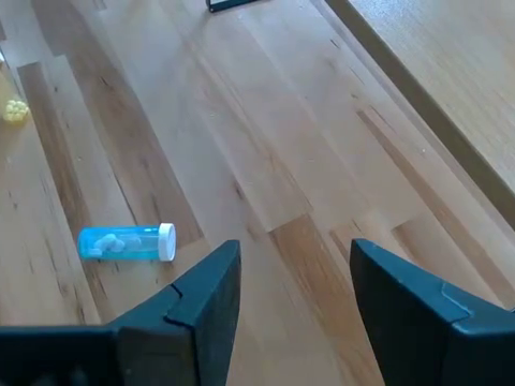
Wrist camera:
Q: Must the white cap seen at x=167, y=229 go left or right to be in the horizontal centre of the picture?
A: Right
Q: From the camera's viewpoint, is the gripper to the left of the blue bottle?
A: No
